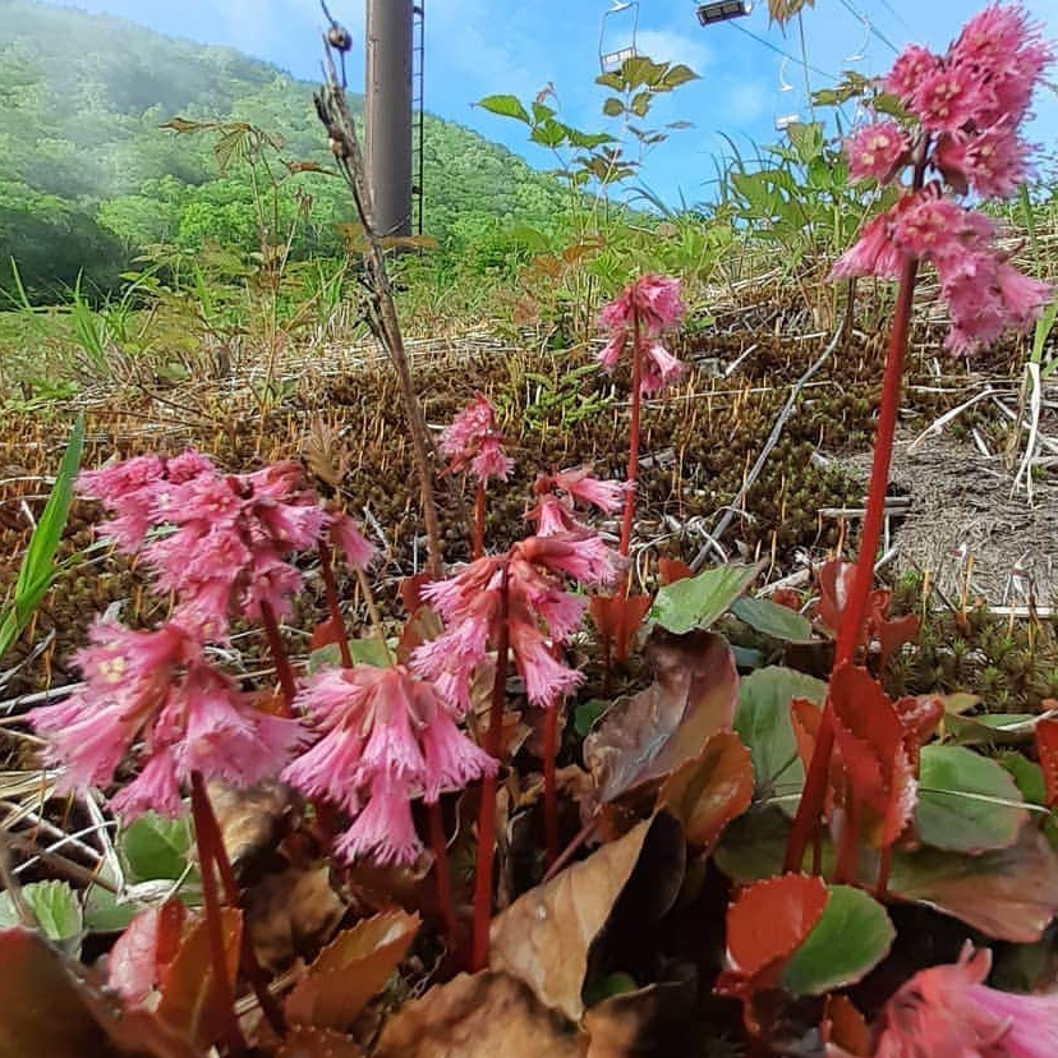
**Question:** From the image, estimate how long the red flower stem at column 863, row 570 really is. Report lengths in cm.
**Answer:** Looks like 9.3 centimeters.

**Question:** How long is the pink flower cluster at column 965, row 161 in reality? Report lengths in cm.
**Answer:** around 4.9 centimeters

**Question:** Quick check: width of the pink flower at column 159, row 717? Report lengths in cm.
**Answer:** About 3.5 centimeters.

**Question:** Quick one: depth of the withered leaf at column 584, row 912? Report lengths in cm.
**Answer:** It's about 18.0 centimeters away.

